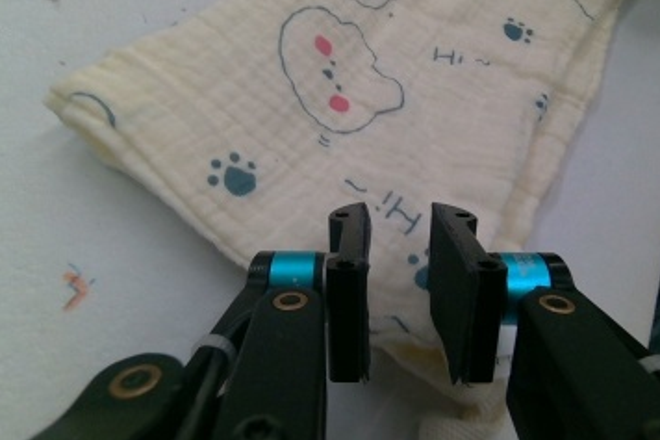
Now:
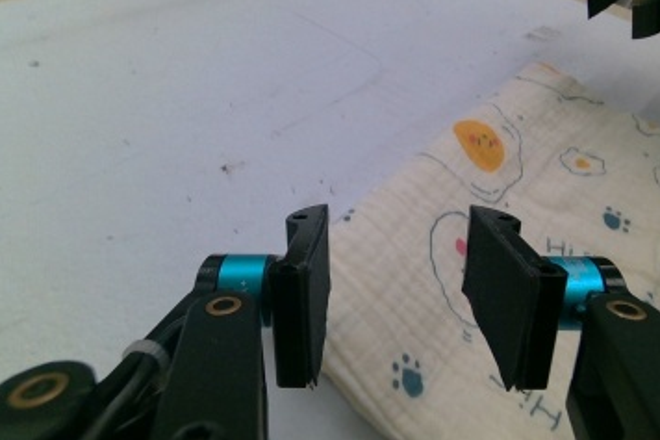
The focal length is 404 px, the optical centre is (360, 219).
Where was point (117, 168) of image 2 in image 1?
out of view
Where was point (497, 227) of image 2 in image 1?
on the gripper
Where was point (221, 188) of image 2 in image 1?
[44, 17]
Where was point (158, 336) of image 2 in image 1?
on the gripper
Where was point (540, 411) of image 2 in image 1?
hidden
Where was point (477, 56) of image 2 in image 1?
out of view
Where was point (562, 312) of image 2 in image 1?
on the gripper
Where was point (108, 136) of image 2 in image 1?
out of view
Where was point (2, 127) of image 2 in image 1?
out of view
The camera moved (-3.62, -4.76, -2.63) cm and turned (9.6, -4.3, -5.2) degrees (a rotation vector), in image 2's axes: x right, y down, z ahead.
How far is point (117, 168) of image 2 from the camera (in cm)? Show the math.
Match in image 1: out of view, so can't triangulate
Depth by eye ≈ 20.9 cm
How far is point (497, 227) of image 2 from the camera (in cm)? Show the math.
Match in image 1: it moves with the camera, so can't triangulate
Depth by eye ≈ 9.2 cm
